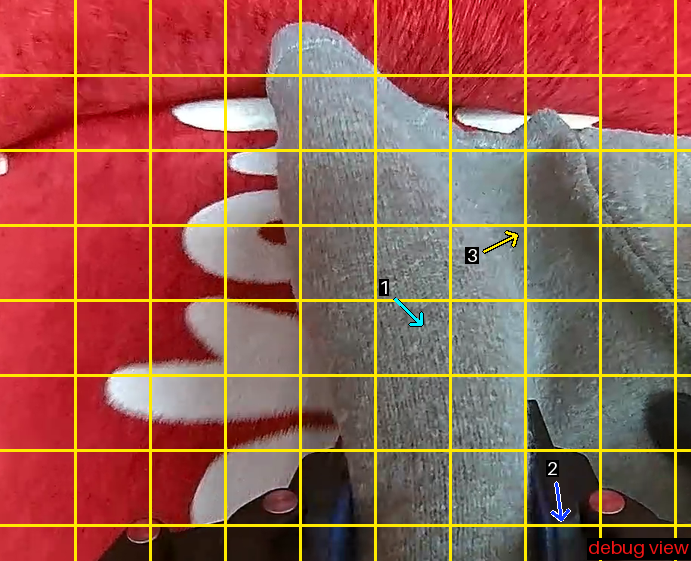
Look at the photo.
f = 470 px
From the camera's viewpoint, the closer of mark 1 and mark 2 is mark 2.
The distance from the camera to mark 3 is 6.5 inches.
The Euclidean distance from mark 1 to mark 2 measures 2.1 inches.
